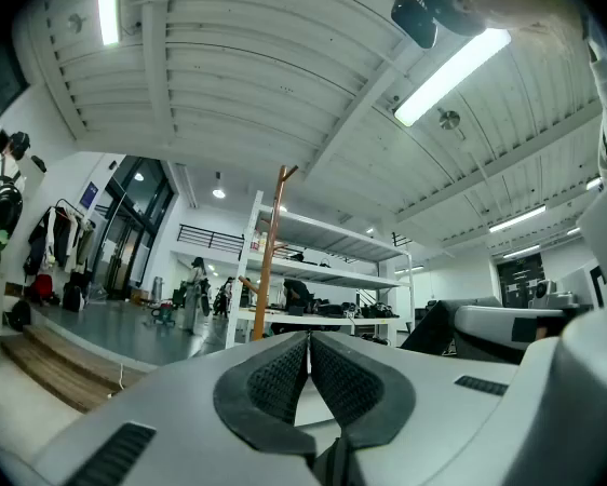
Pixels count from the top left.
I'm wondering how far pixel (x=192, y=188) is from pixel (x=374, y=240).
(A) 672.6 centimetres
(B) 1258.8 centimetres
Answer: (A)
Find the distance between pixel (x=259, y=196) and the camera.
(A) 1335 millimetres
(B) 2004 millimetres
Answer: (A)
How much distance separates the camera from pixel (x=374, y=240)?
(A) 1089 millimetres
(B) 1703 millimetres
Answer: (B)
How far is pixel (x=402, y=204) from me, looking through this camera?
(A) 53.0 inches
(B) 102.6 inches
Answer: (B)
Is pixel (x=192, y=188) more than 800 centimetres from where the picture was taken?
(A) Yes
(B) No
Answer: (B)
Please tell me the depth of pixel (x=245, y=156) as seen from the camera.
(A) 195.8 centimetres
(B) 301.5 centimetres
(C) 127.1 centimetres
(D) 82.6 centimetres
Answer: (A)
